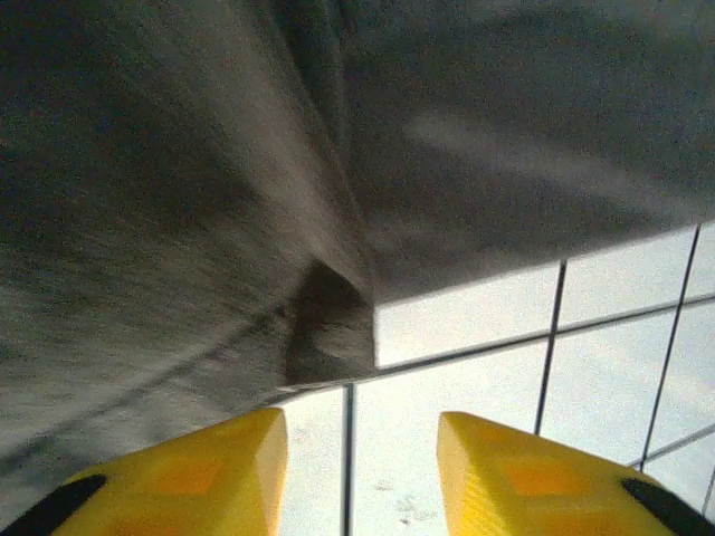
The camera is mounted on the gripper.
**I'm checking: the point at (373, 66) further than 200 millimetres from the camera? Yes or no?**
No

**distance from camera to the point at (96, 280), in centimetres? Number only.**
10.3

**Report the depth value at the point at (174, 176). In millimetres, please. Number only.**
105

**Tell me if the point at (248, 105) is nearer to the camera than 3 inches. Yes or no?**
No

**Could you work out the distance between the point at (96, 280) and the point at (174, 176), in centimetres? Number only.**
3.0

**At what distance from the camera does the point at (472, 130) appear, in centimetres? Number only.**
14.2

